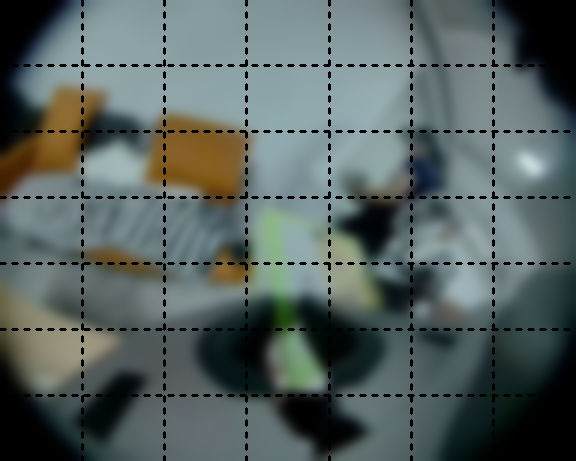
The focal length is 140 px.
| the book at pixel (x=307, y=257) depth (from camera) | 134 mm |
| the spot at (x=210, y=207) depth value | 721 mm |
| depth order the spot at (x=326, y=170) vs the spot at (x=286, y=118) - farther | The spot at (x=326, y=170) |
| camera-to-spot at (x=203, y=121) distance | 570 mm |
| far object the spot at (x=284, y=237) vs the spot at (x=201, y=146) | The spot at (x=201, y=146) |
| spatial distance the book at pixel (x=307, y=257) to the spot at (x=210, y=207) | 764 mm |
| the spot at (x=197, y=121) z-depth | 551 mm |
